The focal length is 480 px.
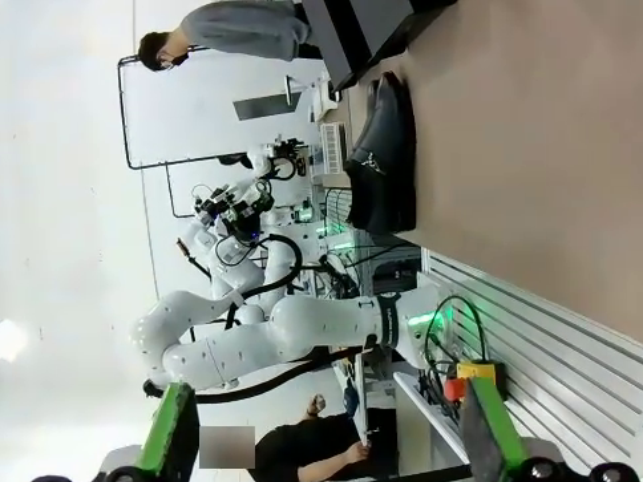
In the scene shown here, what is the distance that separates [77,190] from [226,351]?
4.437m

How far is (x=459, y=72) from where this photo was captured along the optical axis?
555mm

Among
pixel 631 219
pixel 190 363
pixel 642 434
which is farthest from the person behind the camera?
pixel 190 363

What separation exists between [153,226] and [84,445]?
94.27 inches

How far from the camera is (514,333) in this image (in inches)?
29.43

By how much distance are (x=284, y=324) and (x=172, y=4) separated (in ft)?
16.876

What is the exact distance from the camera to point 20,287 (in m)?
4.545

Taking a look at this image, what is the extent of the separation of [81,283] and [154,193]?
1277 mm

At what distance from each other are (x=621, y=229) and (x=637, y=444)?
282mm

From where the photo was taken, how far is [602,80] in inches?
11.87

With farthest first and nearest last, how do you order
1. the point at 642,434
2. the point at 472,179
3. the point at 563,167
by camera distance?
1. the point at 472,179
2. the point at 642,434
3. the point at 563,167

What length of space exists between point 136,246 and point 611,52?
5149 millimetres

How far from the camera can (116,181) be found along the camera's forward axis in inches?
188.87

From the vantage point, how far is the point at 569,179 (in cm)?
36.5

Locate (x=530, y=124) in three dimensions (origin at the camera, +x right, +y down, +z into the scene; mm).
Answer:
(196, -111, 413)

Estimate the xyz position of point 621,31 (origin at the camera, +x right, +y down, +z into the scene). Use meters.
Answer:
(0.210, -0.149, 0.269)

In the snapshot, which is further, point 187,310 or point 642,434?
point 187,310

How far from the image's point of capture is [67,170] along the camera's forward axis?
4.634m

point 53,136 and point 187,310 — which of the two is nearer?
point 187,310

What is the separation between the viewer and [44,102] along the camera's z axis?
4518mm

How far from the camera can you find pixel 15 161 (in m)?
4.452

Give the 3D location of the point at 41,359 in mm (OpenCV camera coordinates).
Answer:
(-3119, 1295, 4619)
